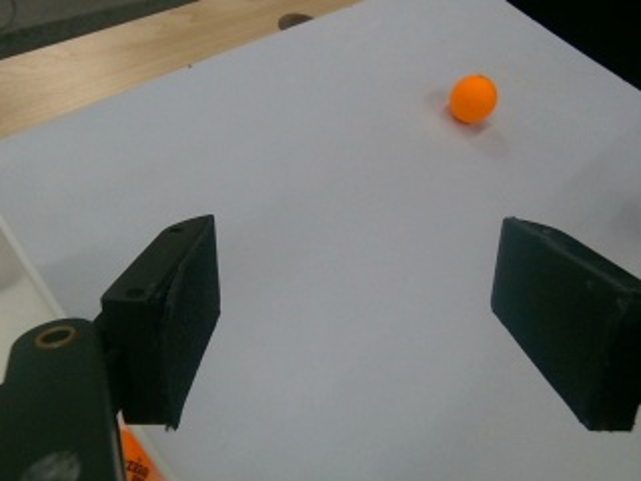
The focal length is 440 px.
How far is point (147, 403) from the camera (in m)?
0.072
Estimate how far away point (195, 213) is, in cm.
29.3
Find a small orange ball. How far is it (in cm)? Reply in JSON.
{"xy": [473, 97], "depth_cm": 36.8}
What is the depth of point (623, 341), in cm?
7.0
